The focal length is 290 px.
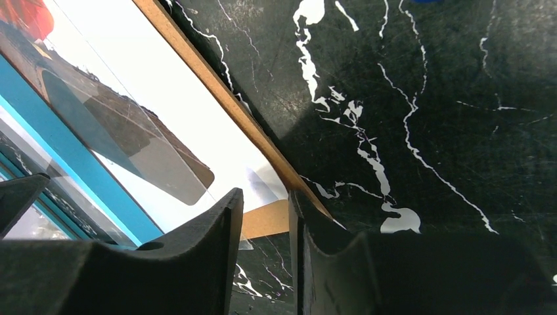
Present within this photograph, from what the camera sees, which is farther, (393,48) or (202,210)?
(202,210)

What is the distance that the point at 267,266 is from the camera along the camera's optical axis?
0.227 meters

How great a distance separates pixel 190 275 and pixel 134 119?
14.8 cm

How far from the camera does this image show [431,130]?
0.100 meters

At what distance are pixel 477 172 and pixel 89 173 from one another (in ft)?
0.894

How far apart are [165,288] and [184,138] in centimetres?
12.4

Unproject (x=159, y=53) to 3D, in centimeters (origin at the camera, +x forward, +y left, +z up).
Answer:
(13.4, 5.7, 5.1)

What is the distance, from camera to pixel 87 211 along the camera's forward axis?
398 millimetres

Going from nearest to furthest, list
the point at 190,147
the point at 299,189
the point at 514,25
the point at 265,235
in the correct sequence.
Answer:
the point at 514,25 < the point at 299,189 < the point at 190,147 < the point at 265,235

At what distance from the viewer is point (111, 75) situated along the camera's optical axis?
0.538 feet

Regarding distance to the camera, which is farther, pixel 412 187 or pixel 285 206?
pixel 285 206

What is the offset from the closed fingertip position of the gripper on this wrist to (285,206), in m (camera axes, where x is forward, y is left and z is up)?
(0.013, -0.011, -0.009)

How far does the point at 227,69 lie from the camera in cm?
12.8

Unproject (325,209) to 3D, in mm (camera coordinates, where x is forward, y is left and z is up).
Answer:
(152, -25, -26)

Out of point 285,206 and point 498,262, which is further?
point 285,206

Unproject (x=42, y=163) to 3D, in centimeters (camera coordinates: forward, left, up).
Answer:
(36.2, 30.4, -0.3)

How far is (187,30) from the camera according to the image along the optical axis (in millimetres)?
126

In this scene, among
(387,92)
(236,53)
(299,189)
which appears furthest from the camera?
(299,189)

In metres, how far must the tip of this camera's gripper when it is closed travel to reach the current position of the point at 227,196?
0.023

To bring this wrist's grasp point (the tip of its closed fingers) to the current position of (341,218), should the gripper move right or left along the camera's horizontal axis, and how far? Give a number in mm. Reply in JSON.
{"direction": "right", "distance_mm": 41}

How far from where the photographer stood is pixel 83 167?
239 millimetres

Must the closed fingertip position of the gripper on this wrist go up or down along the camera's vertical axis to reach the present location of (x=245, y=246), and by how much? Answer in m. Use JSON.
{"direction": "down", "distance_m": 0.046}

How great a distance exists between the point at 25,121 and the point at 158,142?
128mm

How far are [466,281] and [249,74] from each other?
111 millimetres

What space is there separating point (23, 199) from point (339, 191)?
1.064 feet

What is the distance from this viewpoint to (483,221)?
11.2 centimetres

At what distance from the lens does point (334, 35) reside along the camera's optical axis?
0.319ft
